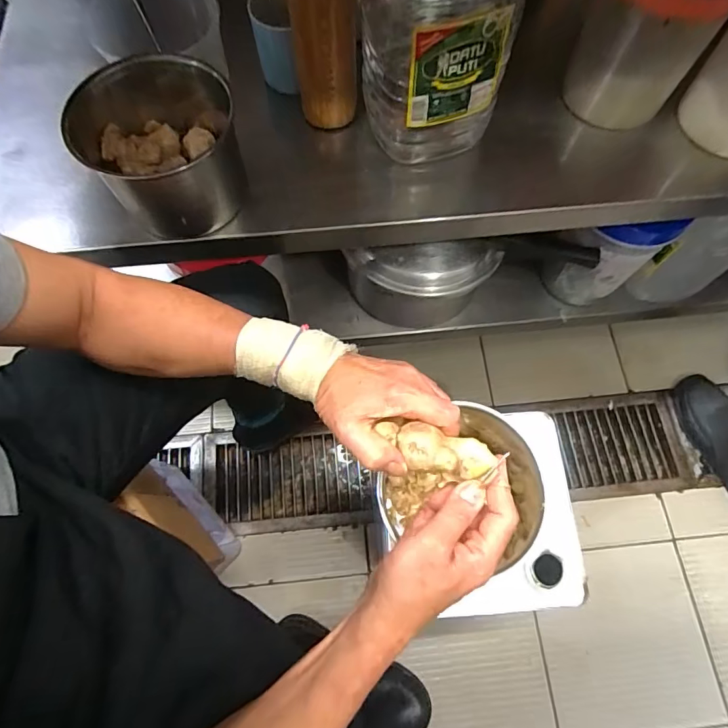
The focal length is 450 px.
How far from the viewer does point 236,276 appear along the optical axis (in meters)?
0.50

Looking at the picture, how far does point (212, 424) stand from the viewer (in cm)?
96.9

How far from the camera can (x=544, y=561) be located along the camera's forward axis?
553 millimetres

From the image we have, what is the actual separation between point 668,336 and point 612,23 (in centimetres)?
73.7

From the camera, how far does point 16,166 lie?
538mm

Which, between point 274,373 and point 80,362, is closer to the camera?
point 274,373

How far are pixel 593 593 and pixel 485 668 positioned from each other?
0.26 m

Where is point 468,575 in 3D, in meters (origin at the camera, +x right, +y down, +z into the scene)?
(0.080, 0.161, 0.342)

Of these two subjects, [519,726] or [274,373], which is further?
[519,726]

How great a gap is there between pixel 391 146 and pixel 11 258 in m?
0.40

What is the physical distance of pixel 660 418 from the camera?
98.3 cm

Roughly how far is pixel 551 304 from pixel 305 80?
1.880ft

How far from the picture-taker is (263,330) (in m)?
0.43

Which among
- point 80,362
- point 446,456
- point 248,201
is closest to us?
point 446,456

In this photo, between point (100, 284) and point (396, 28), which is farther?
point (396, 28)

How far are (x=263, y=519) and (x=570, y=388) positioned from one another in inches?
28.04

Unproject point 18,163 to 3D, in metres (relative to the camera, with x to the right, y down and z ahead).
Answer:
(-0.415, -0.241, 0.540)

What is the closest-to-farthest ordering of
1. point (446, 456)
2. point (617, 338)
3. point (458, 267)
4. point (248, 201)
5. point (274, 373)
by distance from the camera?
point (446, 456) → point (274, 373) → point (248, 201) → point (458, 267) → point (617, 338)

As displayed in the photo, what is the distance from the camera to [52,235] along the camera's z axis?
0.50 m

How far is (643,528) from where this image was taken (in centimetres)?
91.3

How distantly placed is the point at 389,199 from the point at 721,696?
1.05 metres

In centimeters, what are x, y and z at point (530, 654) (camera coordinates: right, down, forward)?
(31.3, 54.6, 84.5)

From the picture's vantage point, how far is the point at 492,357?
3.202ft
